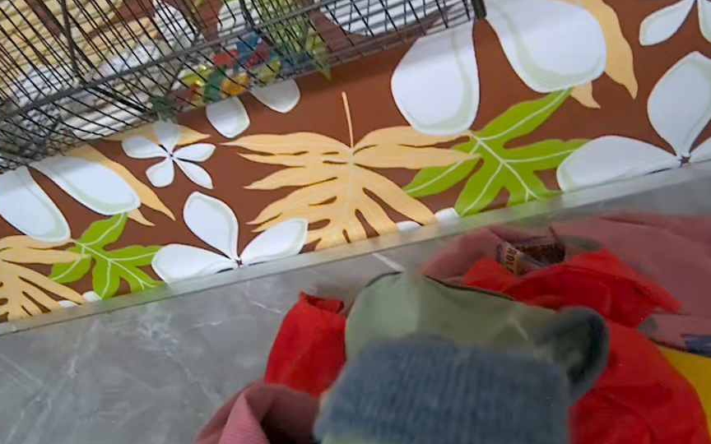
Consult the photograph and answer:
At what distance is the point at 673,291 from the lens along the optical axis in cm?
42.6

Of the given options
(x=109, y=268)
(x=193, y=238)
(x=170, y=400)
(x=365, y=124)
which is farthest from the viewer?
(x=109, y=268)

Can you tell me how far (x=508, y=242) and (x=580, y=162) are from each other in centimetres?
14.7

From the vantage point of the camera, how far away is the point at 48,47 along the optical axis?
0.497 meters

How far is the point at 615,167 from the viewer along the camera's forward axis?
1.817 ft

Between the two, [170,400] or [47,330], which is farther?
[47,330]

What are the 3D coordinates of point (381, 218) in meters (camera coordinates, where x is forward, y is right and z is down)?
(0.627, 0.029, -0.006)

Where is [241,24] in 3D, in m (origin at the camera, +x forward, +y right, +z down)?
(0.473, -0.100, -0.163)

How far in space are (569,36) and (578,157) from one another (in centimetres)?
12.9

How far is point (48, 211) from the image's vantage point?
26.14 inches

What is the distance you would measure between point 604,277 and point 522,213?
0.731 feet

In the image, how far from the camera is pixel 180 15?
0.470 m

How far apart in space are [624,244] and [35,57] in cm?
54.3

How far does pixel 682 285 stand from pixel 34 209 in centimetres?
67.7

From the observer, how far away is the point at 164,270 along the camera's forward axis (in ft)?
2.375

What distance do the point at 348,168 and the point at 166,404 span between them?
0.294 m

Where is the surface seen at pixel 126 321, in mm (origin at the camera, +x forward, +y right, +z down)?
(691, -283, 113)

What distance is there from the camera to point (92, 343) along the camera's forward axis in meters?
0.692

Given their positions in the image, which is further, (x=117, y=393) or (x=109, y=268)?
(x=109, y=268)

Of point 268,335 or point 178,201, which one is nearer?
point 268,335

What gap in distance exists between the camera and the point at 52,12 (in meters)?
0.471

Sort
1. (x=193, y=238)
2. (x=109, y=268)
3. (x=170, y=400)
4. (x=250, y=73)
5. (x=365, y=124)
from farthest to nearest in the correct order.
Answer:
(x=109, y=268) → (x=193, y=238) → (x=170, y=400) → (x=365, y=124) → (x=250, y=73)

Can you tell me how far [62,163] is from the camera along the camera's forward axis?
60.5cm
